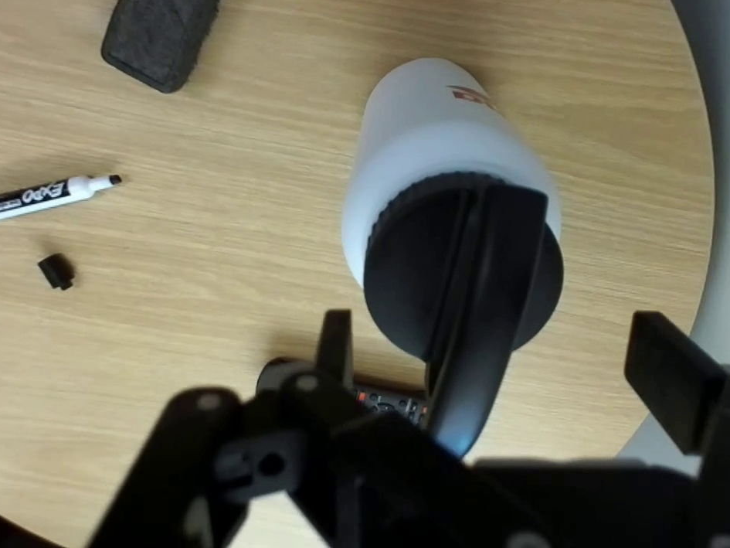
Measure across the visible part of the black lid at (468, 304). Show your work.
Real size: about 6.3 cm
Opposite edges: (368, 244), (527, 340)
Size in the image = sqrt((527 - 368)^2 + (340 - 244)^2) = 186 px
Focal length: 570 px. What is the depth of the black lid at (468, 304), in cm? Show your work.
Distance from the camera = focal length * real size / size in the image = 570 * 6.3 / 186 = 19.3 cm
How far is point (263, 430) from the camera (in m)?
0.112
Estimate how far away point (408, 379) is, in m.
0.518
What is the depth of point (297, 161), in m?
0.424
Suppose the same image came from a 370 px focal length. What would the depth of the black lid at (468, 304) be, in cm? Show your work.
Distance from the camera = focal length * real size / size in the image = 370 * 6.3 / 186 = 12.5 cm
